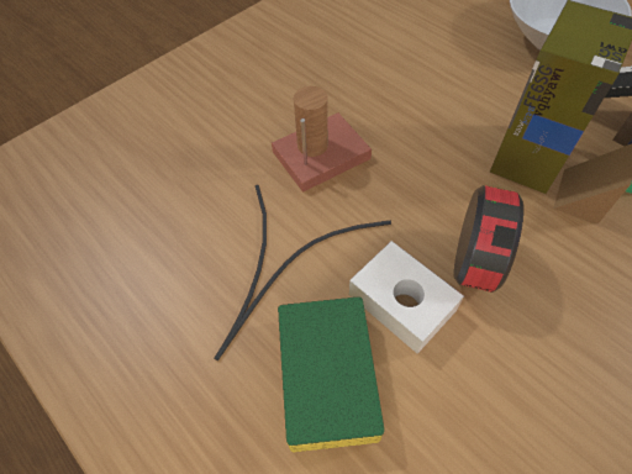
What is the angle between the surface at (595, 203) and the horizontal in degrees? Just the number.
90

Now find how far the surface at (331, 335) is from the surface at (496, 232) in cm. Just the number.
15

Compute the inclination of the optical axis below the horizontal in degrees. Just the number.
57

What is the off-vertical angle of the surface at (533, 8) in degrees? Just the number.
44

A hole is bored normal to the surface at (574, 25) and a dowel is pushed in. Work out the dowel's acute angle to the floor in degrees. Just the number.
90

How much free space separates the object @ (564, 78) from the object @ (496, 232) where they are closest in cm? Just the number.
6

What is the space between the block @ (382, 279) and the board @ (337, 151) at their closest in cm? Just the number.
11

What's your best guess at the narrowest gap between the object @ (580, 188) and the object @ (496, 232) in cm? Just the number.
7

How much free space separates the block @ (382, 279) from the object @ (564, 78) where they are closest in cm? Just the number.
15

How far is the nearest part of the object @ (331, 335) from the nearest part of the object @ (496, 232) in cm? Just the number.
8

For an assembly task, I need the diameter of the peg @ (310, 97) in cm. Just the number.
3

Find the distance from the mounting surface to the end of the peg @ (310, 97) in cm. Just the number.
6

